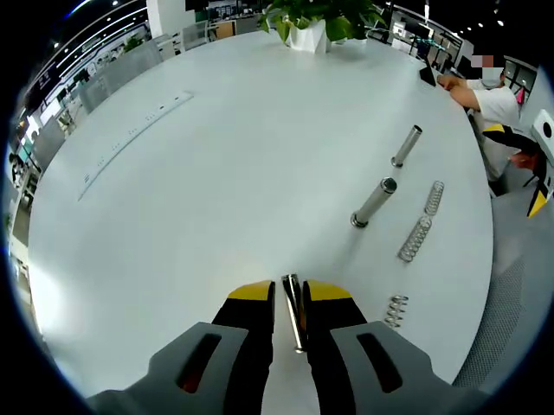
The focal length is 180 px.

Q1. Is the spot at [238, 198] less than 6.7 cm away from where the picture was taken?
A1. No.

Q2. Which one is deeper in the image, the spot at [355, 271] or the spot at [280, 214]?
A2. The spot at [280, 214].

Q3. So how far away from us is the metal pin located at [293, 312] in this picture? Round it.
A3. ~11 cm.

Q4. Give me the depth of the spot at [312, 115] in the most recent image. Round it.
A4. ~23 cm.

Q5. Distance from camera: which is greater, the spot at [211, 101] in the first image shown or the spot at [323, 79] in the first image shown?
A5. The spot at [323, 79] in the first image shown.

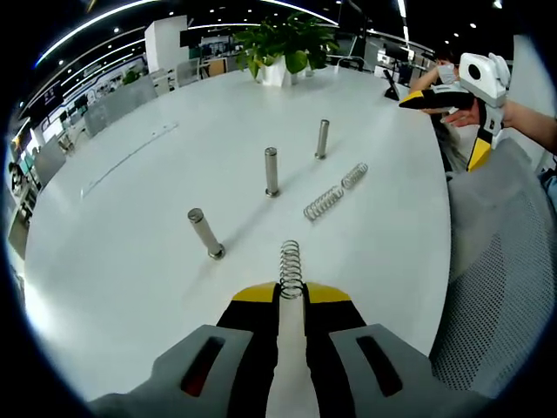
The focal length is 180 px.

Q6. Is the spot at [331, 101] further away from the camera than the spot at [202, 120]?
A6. Yes.

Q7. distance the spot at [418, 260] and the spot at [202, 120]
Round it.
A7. ~47 cm.

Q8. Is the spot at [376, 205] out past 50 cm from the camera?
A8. No.

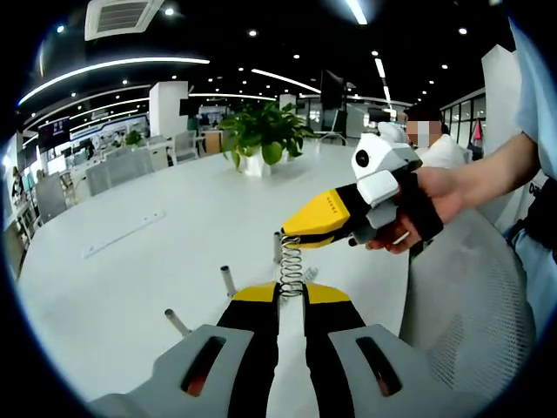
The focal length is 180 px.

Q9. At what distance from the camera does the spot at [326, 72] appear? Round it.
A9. ~147 cm.

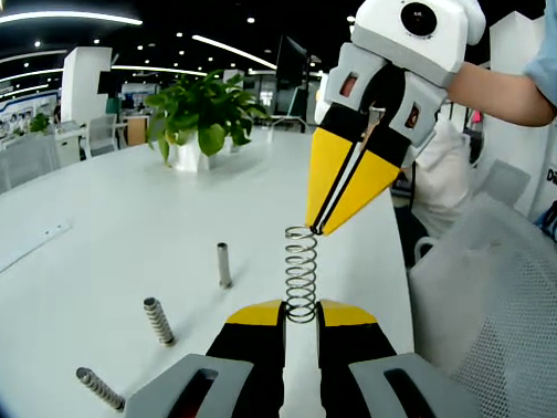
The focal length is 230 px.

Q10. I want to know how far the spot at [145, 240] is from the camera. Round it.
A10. ~33 cm.

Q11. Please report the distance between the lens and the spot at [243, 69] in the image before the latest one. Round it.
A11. ~428 cm.

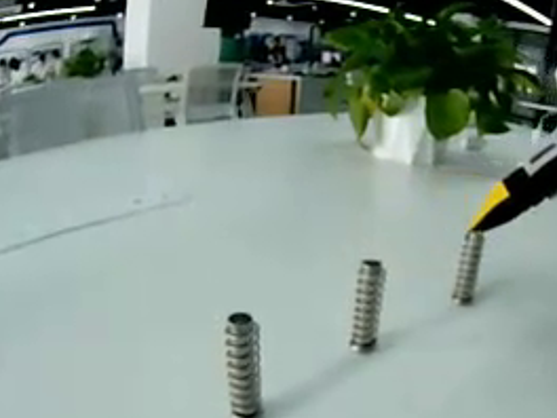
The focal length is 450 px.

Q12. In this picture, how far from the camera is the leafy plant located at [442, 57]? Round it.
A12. ~64 cm.

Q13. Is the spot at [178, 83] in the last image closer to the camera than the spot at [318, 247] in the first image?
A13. No.

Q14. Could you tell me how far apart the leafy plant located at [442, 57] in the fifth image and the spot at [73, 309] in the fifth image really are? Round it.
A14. ~61 cm.

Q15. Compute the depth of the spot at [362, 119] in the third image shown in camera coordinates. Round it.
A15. ~513 cm.

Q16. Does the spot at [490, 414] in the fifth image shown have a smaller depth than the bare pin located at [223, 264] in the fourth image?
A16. Yes.

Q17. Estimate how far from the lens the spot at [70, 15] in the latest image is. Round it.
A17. ~564 cm.

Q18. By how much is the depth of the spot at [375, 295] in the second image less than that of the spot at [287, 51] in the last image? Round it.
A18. 589 cm.

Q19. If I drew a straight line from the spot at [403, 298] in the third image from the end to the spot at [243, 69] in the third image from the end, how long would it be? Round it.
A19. ~591 cm.

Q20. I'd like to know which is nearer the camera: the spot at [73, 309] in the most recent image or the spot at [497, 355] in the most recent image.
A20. The spot at [497, 355] in the most recent image.

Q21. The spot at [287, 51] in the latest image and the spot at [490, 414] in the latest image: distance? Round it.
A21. ~627 cm.

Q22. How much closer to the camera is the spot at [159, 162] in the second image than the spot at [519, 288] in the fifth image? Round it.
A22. 8 cm.

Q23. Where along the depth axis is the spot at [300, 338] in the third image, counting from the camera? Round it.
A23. ~18 cm.

